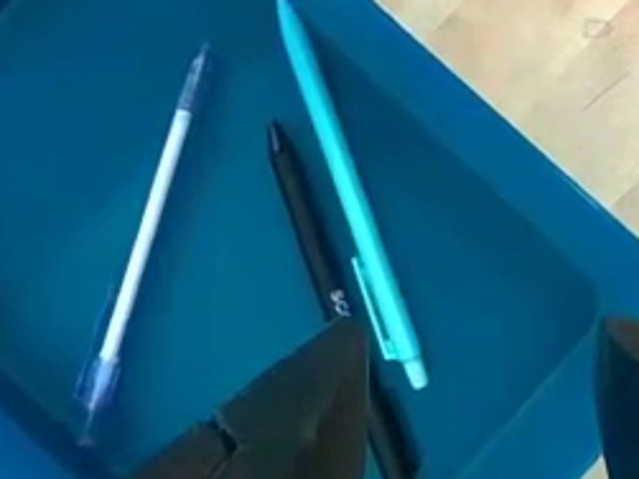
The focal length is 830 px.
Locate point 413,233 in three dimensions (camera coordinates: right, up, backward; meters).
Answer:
(0.035, 0.002, -0.297)

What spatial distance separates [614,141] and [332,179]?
10.4cm

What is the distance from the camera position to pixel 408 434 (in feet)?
0.976

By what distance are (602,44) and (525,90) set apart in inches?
1.29

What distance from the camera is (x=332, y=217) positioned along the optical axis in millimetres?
299

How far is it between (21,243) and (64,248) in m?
0.016

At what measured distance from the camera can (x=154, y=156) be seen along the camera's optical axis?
30.7 cm

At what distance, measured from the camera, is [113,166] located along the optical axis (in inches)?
12.15

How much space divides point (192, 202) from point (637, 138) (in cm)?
16.4

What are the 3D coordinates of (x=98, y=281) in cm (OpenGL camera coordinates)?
(-7.8, -1.5, -30.9)

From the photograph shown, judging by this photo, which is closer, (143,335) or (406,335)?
(406,335)

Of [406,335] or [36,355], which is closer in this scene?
[406,335]

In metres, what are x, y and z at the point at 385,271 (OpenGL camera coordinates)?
(0.024, -0.011, -0.289)

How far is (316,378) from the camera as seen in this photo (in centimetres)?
8.5

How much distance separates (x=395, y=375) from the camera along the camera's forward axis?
11.71 inches

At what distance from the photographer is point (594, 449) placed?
0.226m

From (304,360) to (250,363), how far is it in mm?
215

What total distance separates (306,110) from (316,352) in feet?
0.708

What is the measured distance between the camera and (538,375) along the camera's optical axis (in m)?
0.292

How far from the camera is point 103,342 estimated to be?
309 millimetres
